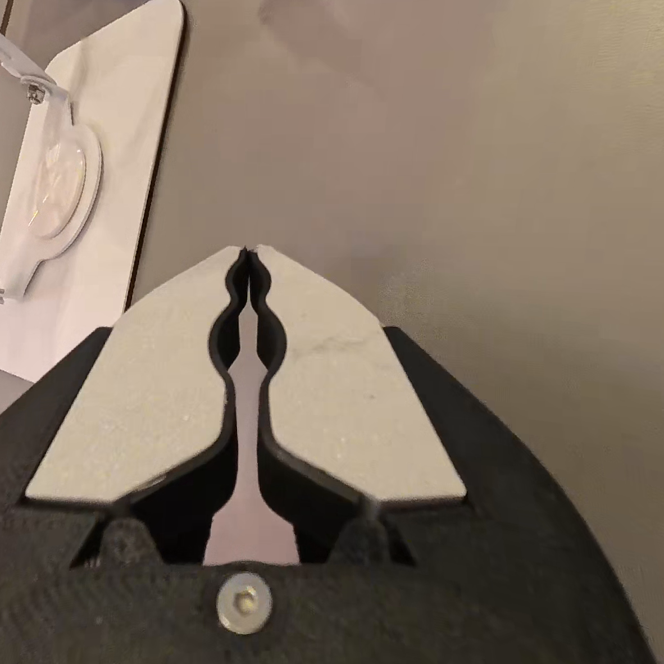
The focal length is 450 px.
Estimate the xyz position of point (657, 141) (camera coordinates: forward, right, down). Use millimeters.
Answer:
(119, 75, -46)

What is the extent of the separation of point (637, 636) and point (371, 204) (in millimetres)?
120

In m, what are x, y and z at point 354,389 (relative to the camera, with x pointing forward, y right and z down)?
(0.084, 0.003, 0.010)

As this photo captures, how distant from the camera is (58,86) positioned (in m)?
0.249

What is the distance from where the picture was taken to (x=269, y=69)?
18.2 cm

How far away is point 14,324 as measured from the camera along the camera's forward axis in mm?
255

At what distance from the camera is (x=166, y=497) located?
0.065 m

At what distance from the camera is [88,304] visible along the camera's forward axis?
0.717 feet

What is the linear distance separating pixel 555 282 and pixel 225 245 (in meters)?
0.117

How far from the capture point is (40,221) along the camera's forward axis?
242 mm

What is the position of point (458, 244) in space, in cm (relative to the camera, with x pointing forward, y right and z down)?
(13.7, 3.5, -2.6)

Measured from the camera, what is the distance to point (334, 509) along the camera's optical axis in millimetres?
69

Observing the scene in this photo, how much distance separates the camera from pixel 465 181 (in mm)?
138

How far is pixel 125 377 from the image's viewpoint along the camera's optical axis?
0.078 meters

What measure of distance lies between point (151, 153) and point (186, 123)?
23 mm
